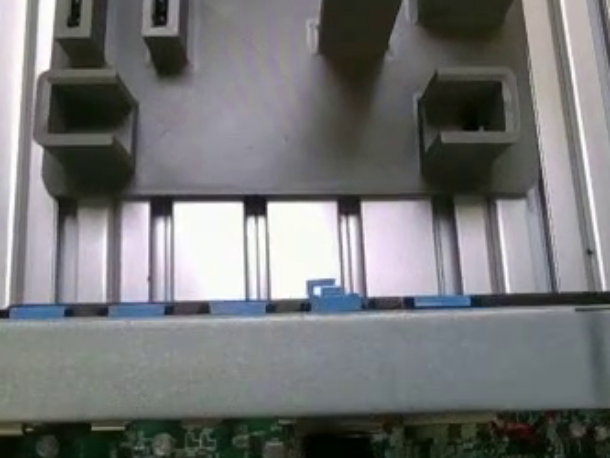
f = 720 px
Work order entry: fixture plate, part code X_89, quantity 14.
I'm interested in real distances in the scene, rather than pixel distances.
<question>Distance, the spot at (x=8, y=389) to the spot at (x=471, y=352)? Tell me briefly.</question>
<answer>Close to 7.7cm.</answer>
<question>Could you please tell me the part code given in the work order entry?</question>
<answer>The part code is X_89.</answer>
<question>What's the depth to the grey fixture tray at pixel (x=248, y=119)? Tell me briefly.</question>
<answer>Close to 30.5cm.</answer>
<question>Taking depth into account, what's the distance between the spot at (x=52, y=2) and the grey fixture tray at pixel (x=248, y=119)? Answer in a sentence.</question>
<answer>That's roughly 10.9cm.</answer>
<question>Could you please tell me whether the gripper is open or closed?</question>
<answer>It can't be clearly determined.</answer>
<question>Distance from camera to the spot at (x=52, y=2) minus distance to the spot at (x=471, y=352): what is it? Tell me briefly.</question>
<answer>Around 19.8cm deeper.</answer>
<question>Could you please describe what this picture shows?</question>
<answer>A grey plastic fixture with raised holders sits on metal profile rails, with a grey bar dotted with blue pieces in front of it and a green circuit board along the bottom edge.</answer>
